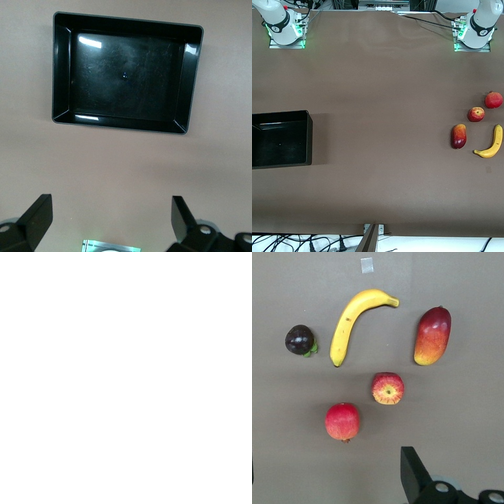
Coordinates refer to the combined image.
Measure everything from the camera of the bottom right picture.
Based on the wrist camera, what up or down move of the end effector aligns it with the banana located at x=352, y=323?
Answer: Up by 4.0in
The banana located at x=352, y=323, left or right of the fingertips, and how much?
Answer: Right by 1.0in
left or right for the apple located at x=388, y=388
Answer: Right
